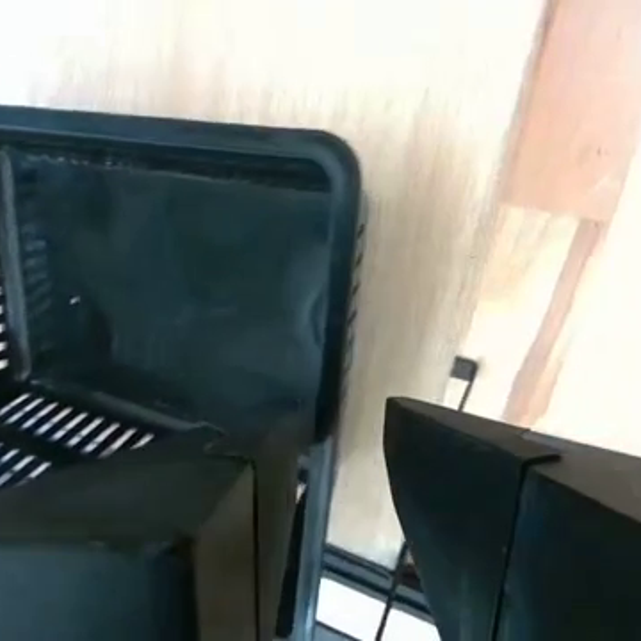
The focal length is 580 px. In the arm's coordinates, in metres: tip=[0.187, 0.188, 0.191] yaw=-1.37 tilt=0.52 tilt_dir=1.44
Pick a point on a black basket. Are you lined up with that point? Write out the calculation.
Black basket: at (91, 260)
Spot straight below the gripper: (508, 299)
Offset right in the picture ≈ -0.226 m
Offset up in the picture ≈ 0.014 m
Picture right, in the arm's axes = (cos(yaw), sin(yaw)) = (cos(-1.37), sin(-1.37)) = (0.199, -0.980)
Picture up, in the arm's axes = (-sin(yaw), cos(yaw)) = (0.980, 0.199)
Move = offset right * picture right + offset up * picture up = -0.226 * (0.199, -0.980) + 0.014 * (0.980, 0.199) = (-0.031, 0.224) m
Target = tip + move = (0.187, 0.188) + (-0.031, 0.224) = (0.156, 0.412) m
Distance to move = sqrt((-0.031)^2 + 0.224^2) = 0.226 m
Lined up (within 0.02 m)? 0.226 >= 0.02, so no
